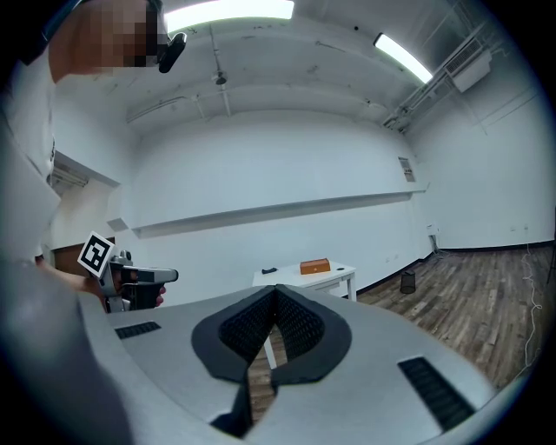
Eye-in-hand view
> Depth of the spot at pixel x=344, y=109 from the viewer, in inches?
70.2
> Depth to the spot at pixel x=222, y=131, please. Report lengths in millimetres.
1607
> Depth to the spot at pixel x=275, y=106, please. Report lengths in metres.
1.696
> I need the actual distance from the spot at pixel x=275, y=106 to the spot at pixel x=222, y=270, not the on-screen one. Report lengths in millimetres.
2536
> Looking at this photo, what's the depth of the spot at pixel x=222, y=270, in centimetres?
150.5
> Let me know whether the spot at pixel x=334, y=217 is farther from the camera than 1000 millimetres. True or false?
True.
